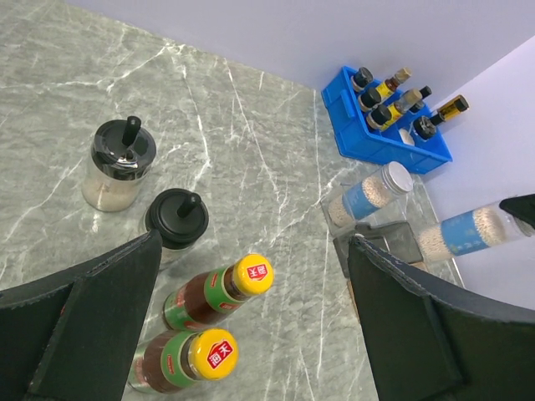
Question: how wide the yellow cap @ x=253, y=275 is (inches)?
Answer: 1.3 in.

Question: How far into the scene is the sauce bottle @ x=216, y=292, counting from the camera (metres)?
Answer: 0.287 m.

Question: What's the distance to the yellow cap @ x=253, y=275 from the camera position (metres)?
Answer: 0.260 m.

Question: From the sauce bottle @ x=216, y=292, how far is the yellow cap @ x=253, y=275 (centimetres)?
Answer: 4.8 cm.

